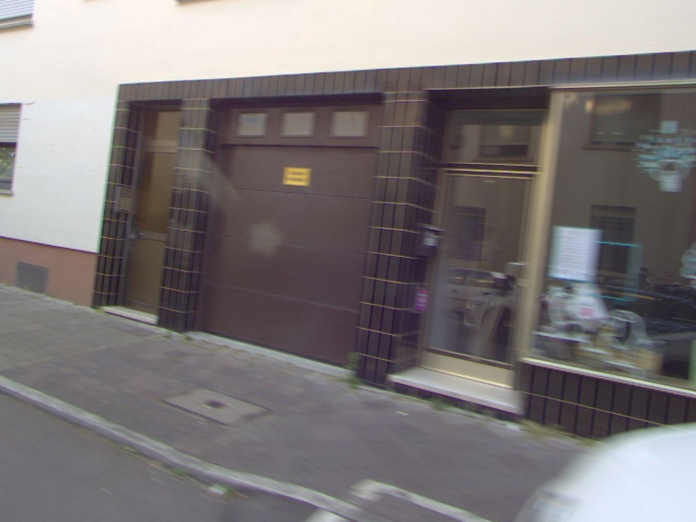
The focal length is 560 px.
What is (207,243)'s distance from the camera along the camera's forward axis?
7174 mm

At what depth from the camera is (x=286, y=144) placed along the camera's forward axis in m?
6.62

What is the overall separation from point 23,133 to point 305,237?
18.6 ft

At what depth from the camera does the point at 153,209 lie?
8.42 meters

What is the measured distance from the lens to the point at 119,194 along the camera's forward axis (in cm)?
777

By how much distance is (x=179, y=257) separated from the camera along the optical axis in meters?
7.06

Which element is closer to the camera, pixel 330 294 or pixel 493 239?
pixel 330 294

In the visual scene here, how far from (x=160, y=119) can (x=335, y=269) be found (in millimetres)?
3998

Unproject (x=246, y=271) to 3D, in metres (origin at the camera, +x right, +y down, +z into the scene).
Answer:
(-1.26, 0.12, 6.92)

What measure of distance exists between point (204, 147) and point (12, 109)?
463 cm

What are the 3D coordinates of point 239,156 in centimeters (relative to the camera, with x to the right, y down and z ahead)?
(-139, -127, 704)

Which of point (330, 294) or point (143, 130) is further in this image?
point (143, 130)

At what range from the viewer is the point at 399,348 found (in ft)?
18.8

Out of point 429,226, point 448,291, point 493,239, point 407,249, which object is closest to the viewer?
point 407,249

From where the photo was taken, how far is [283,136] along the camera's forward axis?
672 cm

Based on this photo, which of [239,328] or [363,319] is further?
[239,328]

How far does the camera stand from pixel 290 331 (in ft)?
21.5

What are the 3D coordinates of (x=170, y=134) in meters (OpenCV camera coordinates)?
(-2.72, -1.86, 8.42)

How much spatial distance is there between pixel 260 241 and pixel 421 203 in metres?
2.13

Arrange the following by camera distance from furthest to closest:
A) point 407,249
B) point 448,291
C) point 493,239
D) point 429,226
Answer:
point 493,239 > point 448,291 > point 429,226 > point 407,249

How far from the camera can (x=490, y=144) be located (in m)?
7.97

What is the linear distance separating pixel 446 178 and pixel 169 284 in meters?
3.72

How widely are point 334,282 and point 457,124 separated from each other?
2.37 meters
